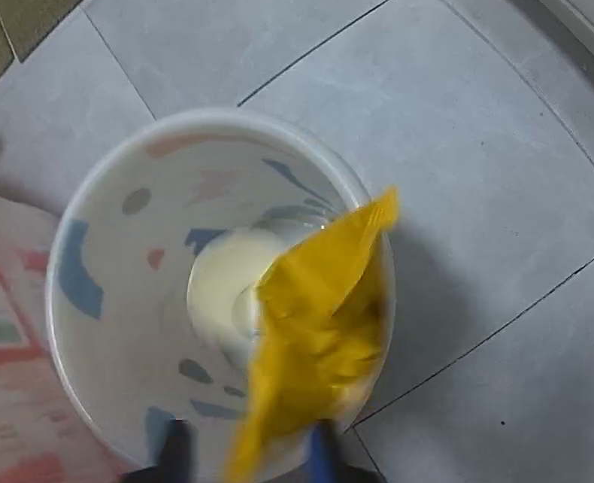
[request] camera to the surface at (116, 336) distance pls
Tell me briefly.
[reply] The z-distance from the camera to the surface at (116, 336) is 10.5 inches.
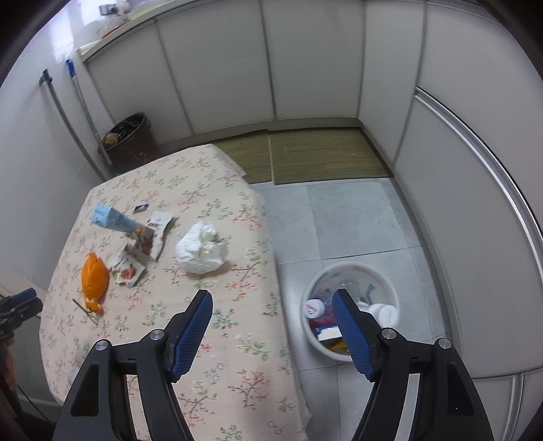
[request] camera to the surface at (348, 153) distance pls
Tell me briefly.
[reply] The z-distance from the camera to the surface at (348, 153) is 31.8 inches.
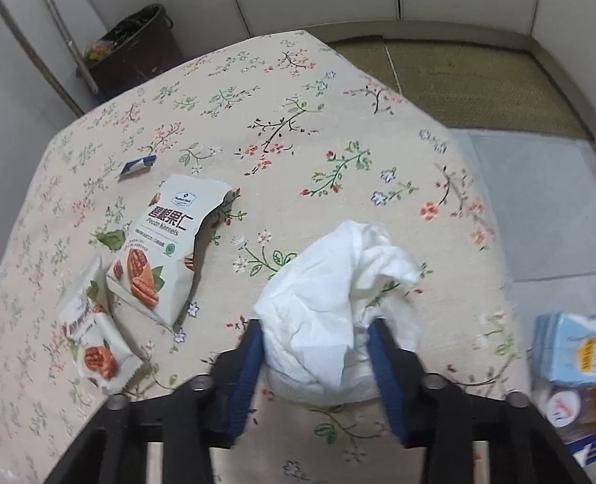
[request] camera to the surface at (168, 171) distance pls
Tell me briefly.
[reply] The z-distance from the camera to the surface at (168, 171) is 8.6 inches.
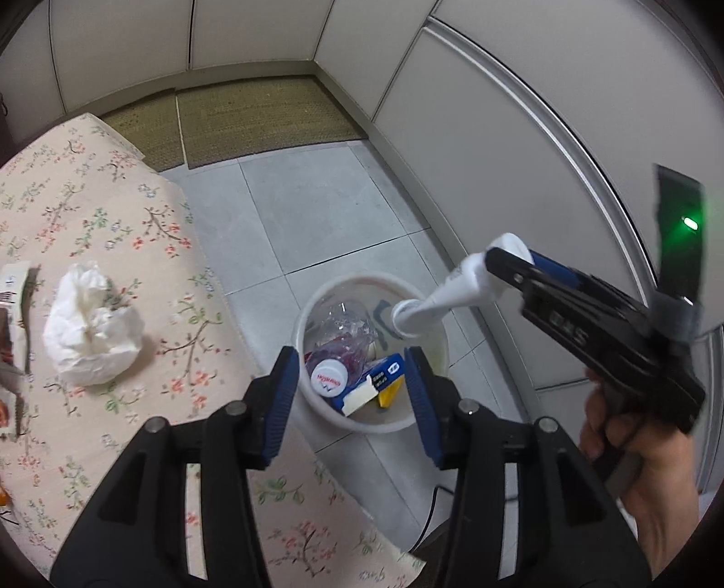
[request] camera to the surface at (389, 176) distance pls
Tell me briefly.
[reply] The z-distance from the camera to the surface at (389, 176) is 26.5 inches.
